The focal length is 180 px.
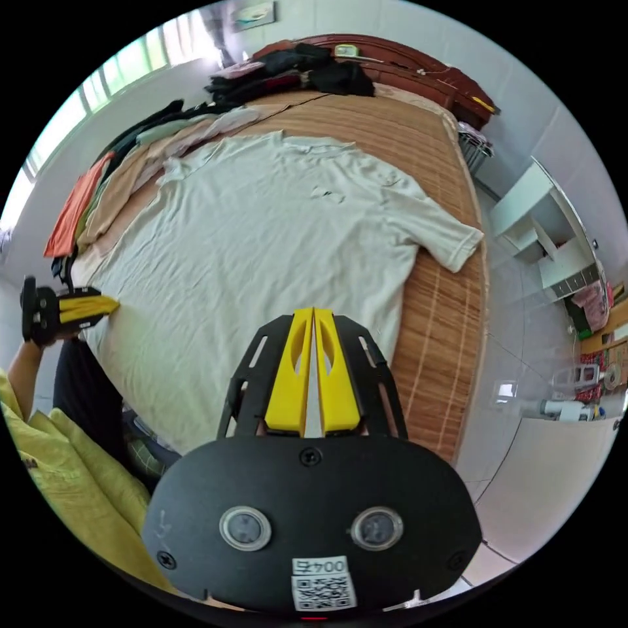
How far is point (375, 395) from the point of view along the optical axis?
67mm

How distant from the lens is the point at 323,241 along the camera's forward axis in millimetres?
250

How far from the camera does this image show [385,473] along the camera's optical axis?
3.9cm

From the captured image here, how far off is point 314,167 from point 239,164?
0.577 ft

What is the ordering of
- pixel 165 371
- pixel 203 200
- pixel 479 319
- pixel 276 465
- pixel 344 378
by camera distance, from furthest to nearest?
pixel 203 200 > pixel 479 319 > pixel 165 371 > pixel 344 378 > pixel 276 465

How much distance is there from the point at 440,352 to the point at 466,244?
207 millimetres

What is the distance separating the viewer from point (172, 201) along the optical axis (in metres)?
0.277

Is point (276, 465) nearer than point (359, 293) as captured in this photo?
Yes

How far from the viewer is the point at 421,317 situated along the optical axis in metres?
0.223

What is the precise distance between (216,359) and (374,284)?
21.8cm

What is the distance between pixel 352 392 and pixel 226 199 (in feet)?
1.238

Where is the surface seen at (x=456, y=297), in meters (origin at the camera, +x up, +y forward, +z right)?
(0.031, 0.232, 0.220)

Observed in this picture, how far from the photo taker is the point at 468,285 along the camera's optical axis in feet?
0.779

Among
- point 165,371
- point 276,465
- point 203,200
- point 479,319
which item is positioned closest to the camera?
point 276,465

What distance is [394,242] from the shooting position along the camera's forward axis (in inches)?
9.45

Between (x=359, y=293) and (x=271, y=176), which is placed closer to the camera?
(x=359, y=293)

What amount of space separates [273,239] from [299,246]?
42 mm

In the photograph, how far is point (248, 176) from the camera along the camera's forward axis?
29.5cm

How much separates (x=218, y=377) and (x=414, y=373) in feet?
0.780

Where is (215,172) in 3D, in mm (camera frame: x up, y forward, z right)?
(333, 300, -229)

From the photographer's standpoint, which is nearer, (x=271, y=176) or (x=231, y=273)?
(x=231, y=273)

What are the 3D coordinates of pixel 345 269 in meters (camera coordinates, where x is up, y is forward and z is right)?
(0.064, 0.236, 0.040)

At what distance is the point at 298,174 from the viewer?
296 millimetres
